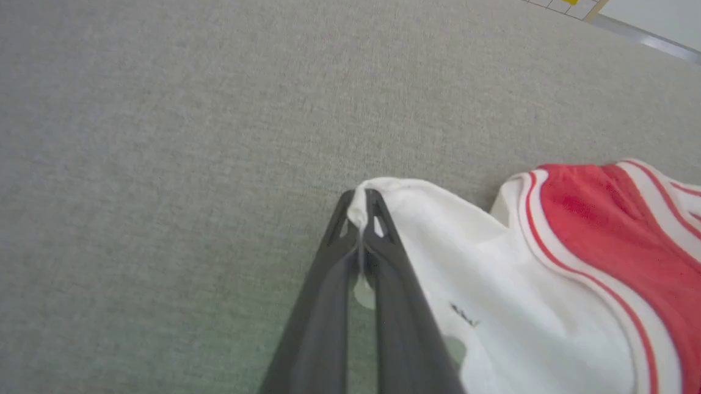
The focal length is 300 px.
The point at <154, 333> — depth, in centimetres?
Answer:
11.4 centimetres
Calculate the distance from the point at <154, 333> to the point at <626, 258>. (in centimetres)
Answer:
21.0 centimetres
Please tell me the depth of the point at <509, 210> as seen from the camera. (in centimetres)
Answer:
14.1 centimetres
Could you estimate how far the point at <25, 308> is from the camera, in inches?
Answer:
4.4 inches
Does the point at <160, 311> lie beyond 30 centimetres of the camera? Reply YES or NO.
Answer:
NO
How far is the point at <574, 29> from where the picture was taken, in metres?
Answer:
0.244 metres
